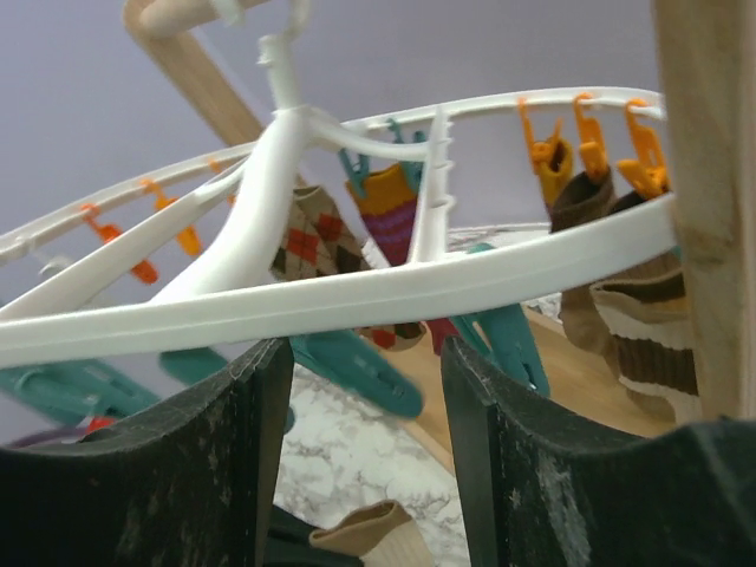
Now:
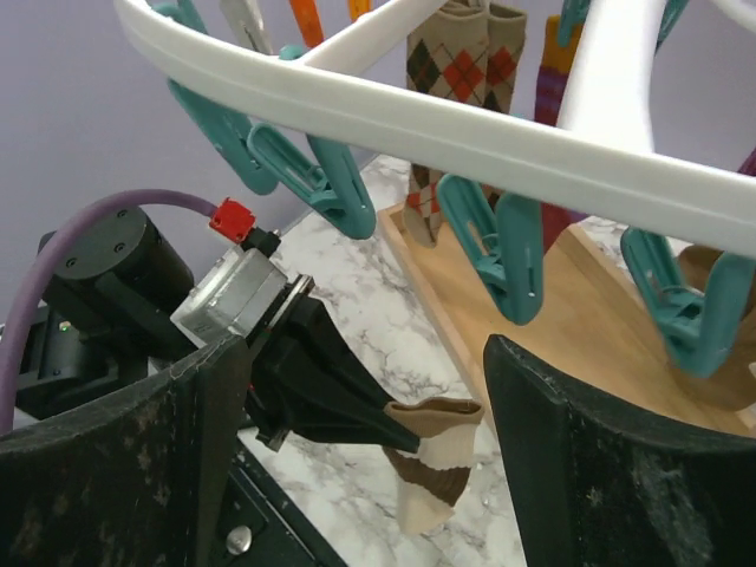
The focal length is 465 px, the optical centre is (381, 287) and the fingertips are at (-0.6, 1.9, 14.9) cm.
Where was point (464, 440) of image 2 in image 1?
[410, 543]
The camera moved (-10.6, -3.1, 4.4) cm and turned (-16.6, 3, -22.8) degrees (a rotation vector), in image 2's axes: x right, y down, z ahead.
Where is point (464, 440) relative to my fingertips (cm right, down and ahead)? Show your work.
In image 1: (410, 543)
Lens distortion: small
Without the rotation = (410, 543) rotated by (16.6, -3, 22.8) degrees = (318, 379)
Parallax in x = 318 − 464 = -146 px
Pixels from centre = 318 − 381 = -63 px
Depth = (focal length × move right − pixels from centre × move ahead) / parallax = (465 × (-10.6) − (-63) × 4.4) / (-146) = (-4929 − (-277.2)) / (-146) = -4651.8 / (-146) = 31.9 cm
Right of the camera = (x − centre x) × depth / focal length = (464 − 381) × 31.9 / 465 = 5.7 cm
Down from the camera = (y − centre y) × depth / focal length = (440 − 287) × 31.9 / 465 = 10.5 cm
From the fingertips = (right, down, depth) − fingertips = (5.7, 10.5, 31.9) − (-0.6, 1.9, 14.9) = (6.3, 8.6, 17.0) cm
Between the fingers? no
